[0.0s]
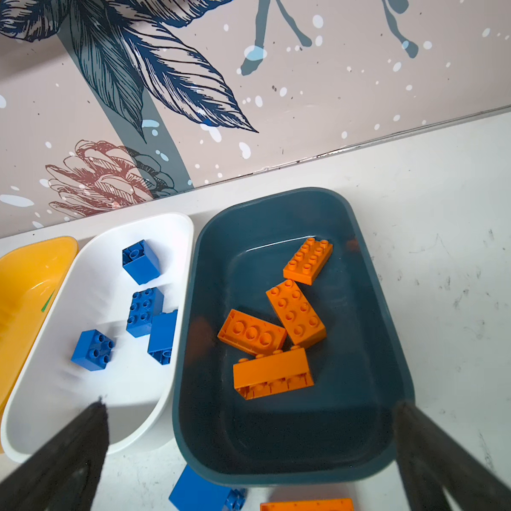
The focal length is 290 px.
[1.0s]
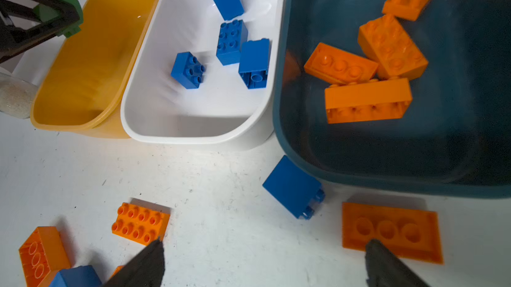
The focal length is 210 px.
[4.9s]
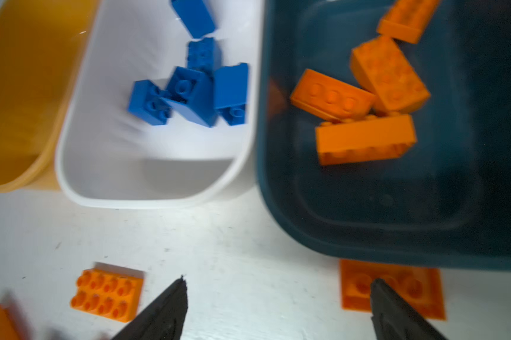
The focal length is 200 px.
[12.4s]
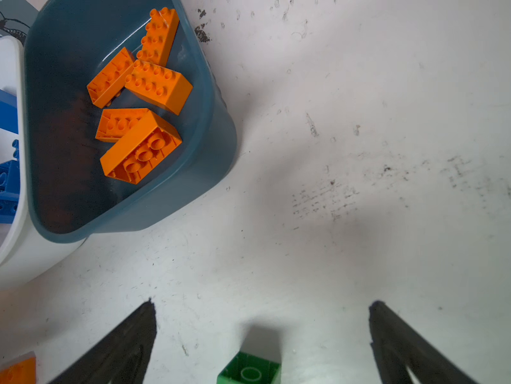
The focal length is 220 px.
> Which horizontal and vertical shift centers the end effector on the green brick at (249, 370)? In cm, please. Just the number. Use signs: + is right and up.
(-0.8, -7.2)
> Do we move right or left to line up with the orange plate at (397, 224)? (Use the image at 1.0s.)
right
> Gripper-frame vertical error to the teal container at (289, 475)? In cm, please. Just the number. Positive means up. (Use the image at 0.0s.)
-9.4
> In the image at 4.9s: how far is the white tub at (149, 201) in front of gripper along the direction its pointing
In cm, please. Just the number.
4.5
